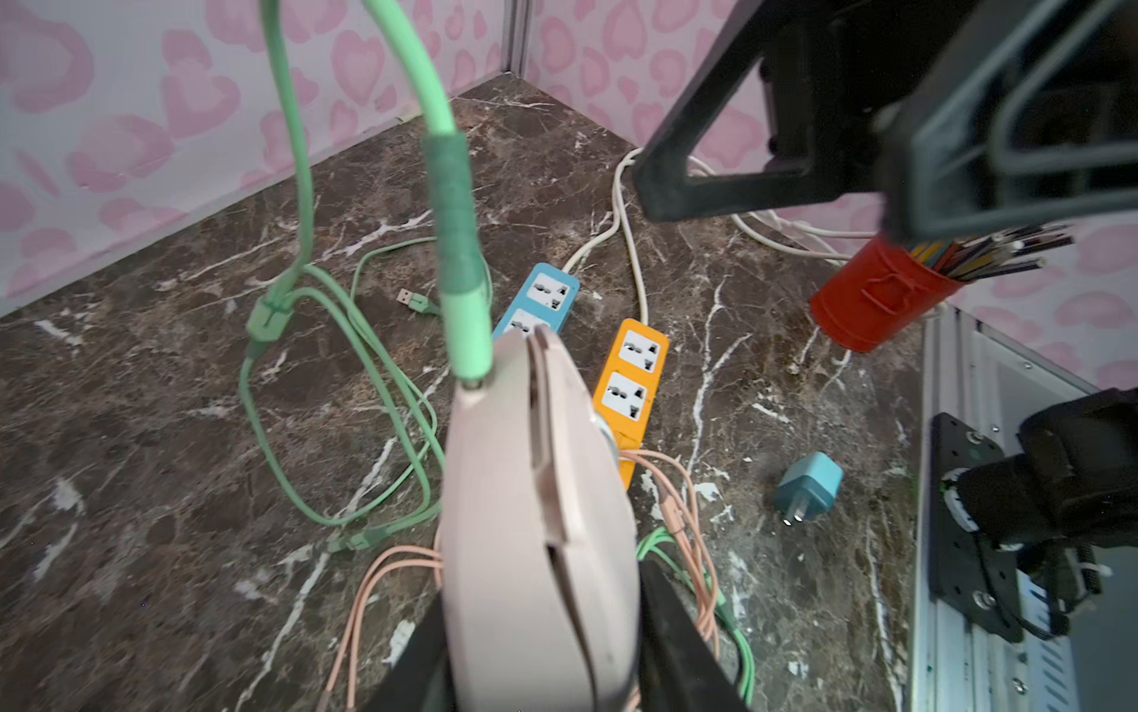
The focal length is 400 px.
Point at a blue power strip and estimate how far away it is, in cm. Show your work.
Location: (547, 295)
Opposite edges: (514, 298), (563, 323)
Size in pixels = sqrt((563 - 514)^2 + (323 - 298)^2) = 55 px
Physical size ≈ 5.0 cm
Distance from the camera = focal length * physical size / size in pixels = 400 * 5.0 / 55 = 36.4 cm
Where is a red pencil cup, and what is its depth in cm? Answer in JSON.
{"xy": [883, 288], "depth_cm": 41.7}
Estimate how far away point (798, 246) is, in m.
0.562
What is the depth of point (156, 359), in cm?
30.8
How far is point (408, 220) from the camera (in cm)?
43.7
